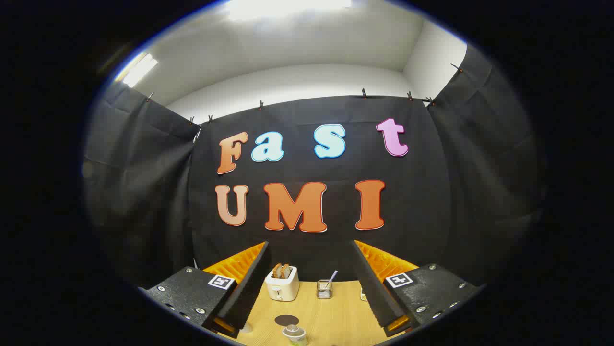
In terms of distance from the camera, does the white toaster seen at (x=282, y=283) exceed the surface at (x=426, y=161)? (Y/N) N.
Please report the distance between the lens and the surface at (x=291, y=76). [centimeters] It's roughly 146.7 cm from the lens.
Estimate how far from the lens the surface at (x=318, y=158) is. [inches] I'd estimate 32.6 in.
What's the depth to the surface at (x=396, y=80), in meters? Roughly 1.403 m.
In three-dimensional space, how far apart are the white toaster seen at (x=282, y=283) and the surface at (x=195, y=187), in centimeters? roughly 96.9 cm
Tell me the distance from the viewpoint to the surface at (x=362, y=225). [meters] Close to 0.711 m.
